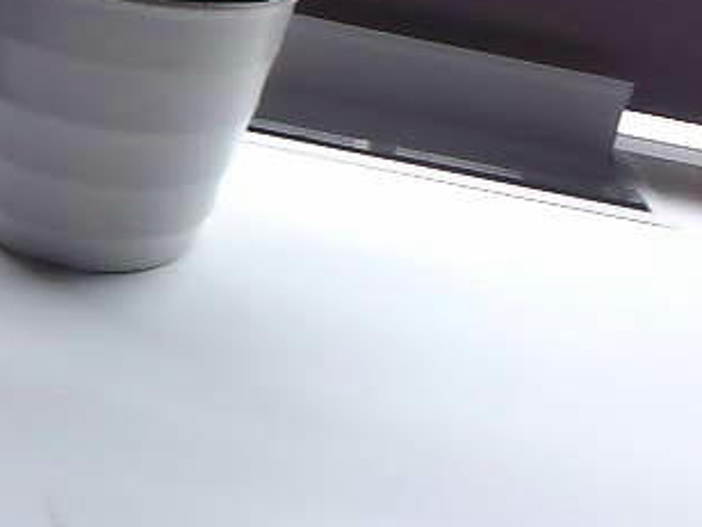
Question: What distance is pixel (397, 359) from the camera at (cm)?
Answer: Looks like 44.9 cm.

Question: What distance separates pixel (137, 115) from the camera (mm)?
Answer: That's 394 mm.

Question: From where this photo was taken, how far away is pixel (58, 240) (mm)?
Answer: It's 427 mm away.

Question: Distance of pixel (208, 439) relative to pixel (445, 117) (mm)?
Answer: About 412 mm apart.

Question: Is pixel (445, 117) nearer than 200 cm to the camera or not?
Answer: yep

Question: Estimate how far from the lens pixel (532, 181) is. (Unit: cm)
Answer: I'd estimate 66.9 cm.

